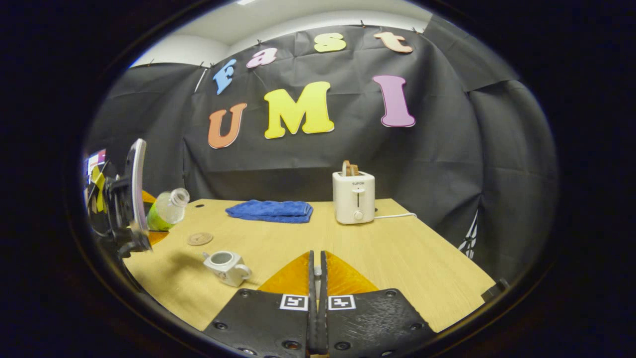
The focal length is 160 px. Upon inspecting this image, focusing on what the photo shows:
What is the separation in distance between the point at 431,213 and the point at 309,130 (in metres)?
0.718

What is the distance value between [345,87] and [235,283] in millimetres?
859

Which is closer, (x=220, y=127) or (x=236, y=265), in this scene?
(x=236, y=265)

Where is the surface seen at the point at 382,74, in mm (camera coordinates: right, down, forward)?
(297, -591, 532)

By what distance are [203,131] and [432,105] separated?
134.1cm

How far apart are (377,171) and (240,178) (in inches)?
27.70

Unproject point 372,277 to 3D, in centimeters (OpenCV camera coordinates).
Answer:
(9.3, 18.9, 22.1)

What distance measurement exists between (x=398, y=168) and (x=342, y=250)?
483 mm

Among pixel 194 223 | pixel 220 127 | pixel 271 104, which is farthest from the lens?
pixel 220 127

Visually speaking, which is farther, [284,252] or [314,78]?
[314,78]

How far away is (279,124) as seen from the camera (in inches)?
28.03

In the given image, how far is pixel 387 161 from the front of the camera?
63.0 centimetres

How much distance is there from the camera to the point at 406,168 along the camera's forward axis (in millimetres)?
614

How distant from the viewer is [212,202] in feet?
2.523

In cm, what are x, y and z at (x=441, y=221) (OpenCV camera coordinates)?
(57.9, 20.2, 56.3)

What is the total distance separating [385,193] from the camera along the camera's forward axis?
0.681 metres

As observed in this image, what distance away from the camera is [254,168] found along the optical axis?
29.99 inches

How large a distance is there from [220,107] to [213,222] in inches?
32.82

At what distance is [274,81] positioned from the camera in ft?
2.225

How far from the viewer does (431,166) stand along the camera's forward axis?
561mm

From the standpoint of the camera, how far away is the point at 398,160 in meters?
0.615

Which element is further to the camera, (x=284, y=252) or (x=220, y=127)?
(x=220, y=127)

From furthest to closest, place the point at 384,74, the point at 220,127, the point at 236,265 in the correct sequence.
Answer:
the point at 220,127 → the point at 384,74 → the point at 236,265
